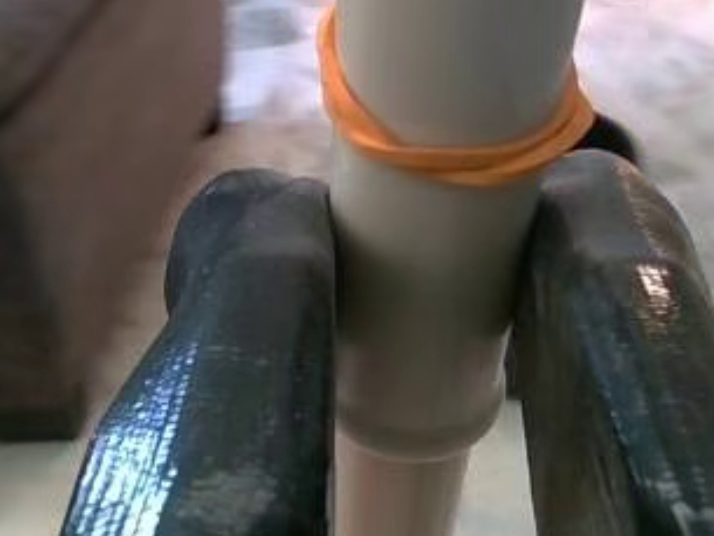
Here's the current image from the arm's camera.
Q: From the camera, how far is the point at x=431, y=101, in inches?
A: About 3.0in.
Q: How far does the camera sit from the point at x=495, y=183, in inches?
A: About 3.2in.
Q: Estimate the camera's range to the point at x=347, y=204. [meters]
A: About 0.088m.
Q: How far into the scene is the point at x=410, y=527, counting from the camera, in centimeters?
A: About 12.4cm.
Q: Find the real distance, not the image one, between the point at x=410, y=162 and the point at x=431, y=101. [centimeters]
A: About 0.6cm.
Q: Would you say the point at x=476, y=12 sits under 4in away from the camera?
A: Yes.
